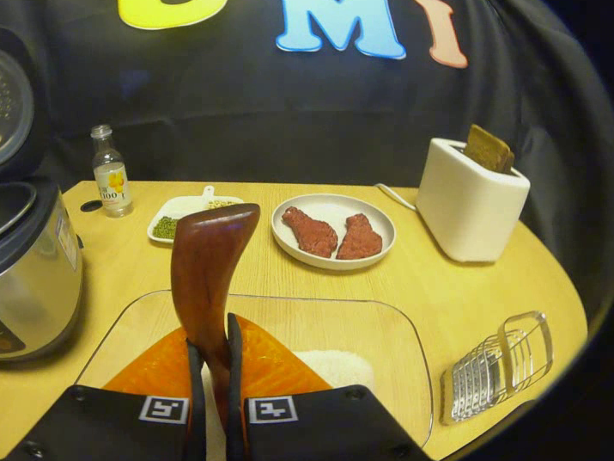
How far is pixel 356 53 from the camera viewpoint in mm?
608

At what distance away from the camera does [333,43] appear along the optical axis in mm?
578

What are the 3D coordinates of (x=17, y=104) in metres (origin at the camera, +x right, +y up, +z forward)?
(-0.311, 0.162, 0.144)

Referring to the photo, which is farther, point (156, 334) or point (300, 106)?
point (300, 106)

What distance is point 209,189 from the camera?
558 mm

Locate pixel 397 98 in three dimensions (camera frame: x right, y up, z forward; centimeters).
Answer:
(30.3, 41.8, 70.9)

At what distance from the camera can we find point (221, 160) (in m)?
0.683

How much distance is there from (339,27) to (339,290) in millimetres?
721

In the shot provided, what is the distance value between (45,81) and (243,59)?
56.0 centimetres

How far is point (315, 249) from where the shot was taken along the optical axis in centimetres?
40.0

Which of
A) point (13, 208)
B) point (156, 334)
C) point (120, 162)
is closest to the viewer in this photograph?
point (13, 208)

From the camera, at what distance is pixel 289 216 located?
1.530ft

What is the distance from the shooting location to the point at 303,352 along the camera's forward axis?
26.1 cm

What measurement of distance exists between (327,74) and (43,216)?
0.716 metres

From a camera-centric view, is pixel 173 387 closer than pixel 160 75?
Yes

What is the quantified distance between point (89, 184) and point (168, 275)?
49.2cm

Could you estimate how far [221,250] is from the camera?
0.084m

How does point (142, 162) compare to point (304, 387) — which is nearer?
point (304, 387)

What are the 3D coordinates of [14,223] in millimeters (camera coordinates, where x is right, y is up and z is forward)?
(-241, -1, 133)

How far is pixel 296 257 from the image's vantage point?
15.21 inches

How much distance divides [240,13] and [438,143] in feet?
1.878

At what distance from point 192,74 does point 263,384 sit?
70.6 cm

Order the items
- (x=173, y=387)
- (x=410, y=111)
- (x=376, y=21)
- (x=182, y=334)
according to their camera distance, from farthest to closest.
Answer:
(x=410, y=111) → (x=376, y=21) → (x=182, y=334) → (x=173, y=387)
